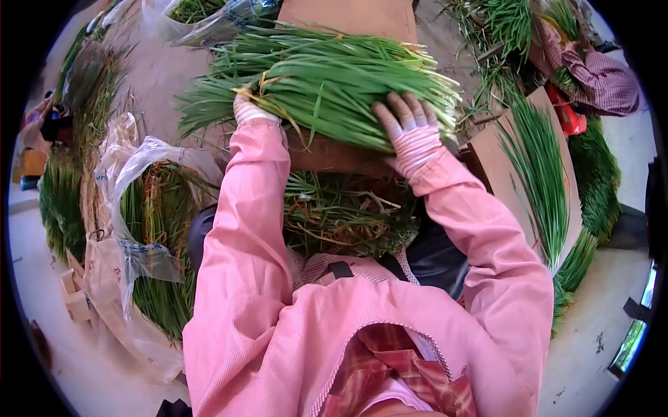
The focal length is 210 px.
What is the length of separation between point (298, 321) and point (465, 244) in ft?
0.919

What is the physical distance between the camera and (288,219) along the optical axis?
0.600 metres

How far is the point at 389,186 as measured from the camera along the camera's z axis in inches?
22.04

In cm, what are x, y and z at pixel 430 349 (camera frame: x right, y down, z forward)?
(8.4, 12.5, 15.0)

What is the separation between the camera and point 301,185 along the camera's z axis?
0.591 m

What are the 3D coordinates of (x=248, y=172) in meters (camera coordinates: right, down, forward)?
(-0.124, -0.055, 0.280)

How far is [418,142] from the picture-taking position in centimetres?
30.4

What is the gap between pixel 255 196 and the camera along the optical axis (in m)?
0.271

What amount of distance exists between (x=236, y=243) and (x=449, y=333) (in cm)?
28.3

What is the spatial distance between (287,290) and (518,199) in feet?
1.743

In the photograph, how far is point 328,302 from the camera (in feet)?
0.777

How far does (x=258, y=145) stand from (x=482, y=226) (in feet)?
1.127

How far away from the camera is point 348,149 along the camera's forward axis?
1.277 ft

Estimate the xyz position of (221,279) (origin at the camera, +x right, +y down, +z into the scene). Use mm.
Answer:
(-137, 81, 217)

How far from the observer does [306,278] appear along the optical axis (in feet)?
1.412

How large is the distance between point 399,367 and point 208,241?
27.6 cm

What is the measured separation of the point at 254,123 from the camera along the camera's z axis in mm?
292
